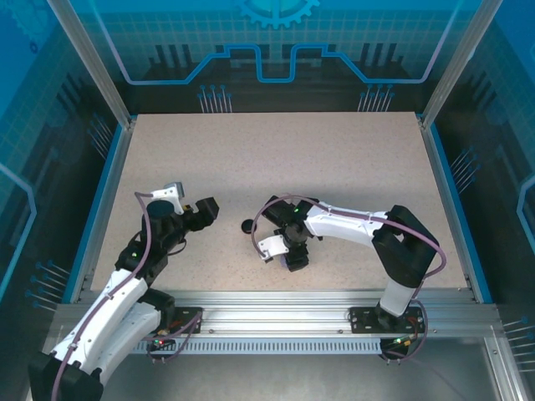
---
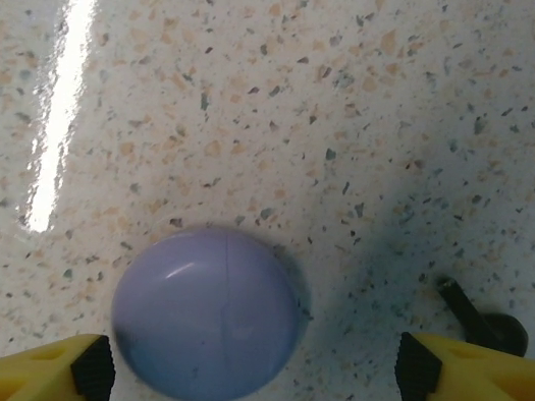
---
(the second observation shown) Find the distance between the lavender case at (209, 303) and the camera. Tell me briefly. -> 10.0cm, roughly.
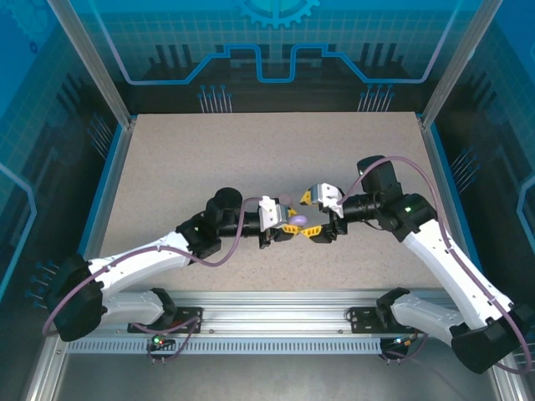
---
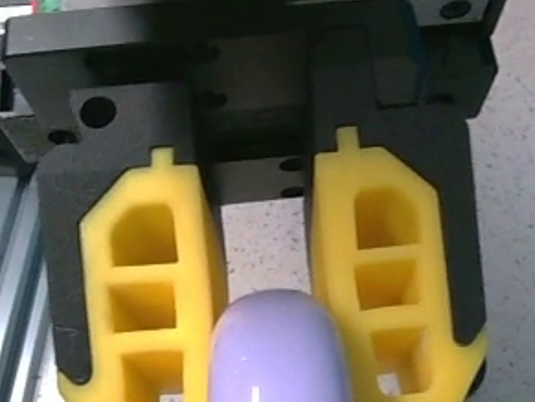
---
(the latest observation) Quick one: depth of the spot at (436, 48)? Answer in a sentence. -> The depth is 14.4cm.
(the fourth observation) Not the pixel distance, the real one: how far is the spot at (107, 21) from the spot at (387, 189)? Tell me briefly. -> About 5.6cm.
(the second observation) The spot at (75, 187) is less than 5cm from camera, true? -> no
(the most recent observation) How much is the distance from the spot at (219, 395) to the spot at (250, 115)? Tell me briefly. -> 6.4cm or so.
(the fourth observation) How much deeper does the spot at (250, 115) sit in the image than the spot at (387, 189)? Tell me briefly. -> Approximately 3.0cm.
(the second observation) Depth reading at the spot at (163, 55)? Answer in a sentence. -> I'd say 9.5cm.
